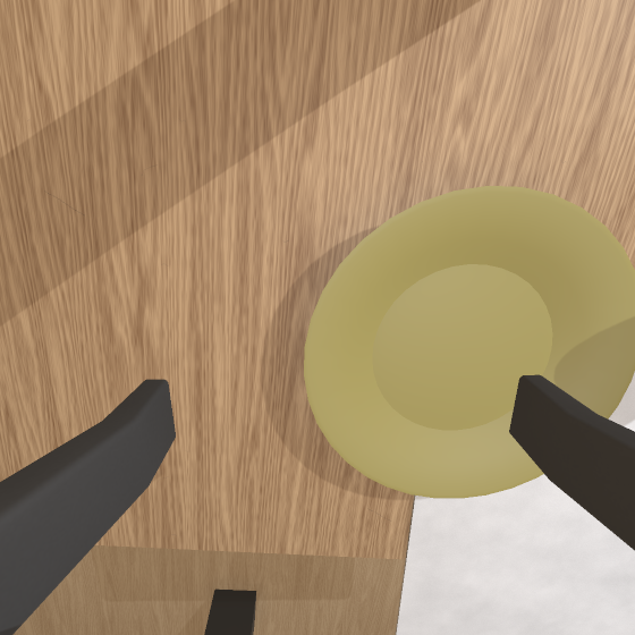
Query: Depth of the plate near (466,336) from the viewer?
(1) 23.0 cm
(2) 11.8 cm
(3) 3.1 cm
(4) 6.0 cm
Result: 1
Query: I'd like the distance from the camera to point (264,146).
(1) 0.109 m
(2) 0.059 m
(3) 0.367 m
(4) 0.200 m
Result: 4
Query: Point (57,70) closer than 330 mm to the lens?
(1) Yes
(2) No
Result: 1
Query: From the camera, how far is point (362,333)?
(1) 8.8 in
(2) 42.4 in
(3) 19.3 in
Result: 1
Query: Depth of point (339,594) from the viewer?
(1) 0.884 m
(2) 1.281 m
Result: 2
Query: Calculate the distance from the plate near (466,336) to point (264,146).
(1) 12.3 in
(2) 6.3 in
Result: 2
